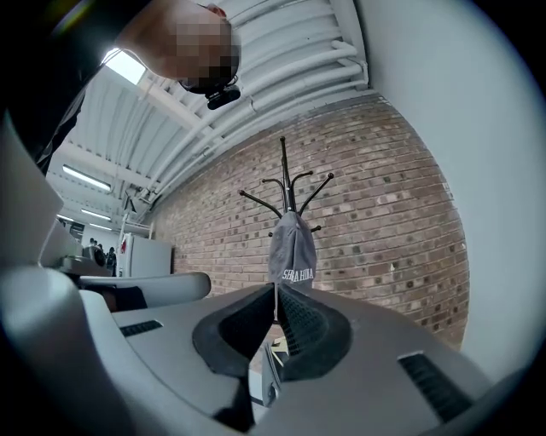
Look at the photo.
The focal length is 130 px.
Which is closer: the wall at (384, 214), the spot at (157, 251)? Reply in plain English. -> The wall at (384, 214), by the look of it.
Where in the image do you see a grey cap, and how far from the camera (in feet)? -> (292, 250), 1 foot
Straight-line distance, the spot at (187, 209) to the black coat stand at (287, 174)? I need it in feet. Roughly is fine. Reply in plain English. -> ~5 feet
